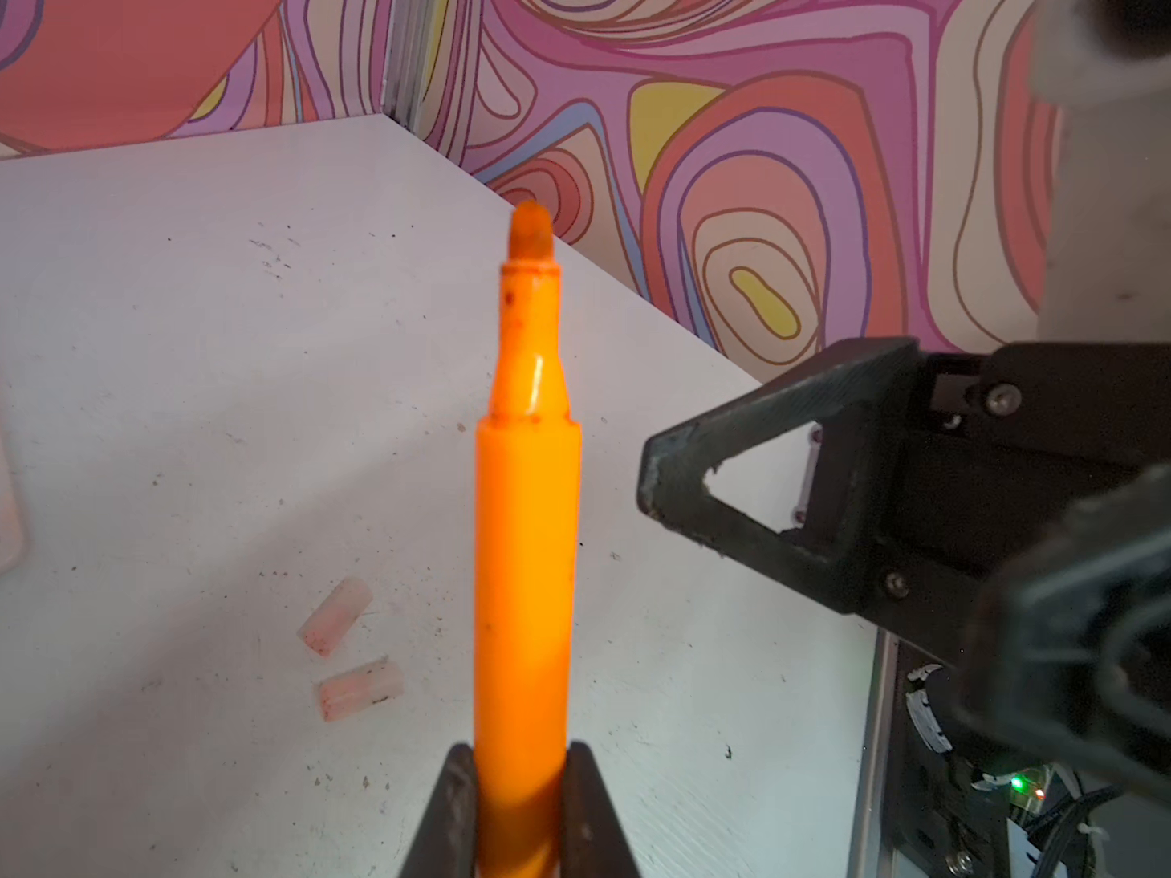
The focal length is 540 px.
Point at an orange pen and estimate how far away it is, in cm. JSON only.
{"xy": [526, 432], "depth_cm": 6.9}
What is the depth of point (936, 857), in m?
0.293
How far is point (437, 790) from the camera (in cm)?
7.4
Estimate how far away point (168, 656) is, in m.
0.241
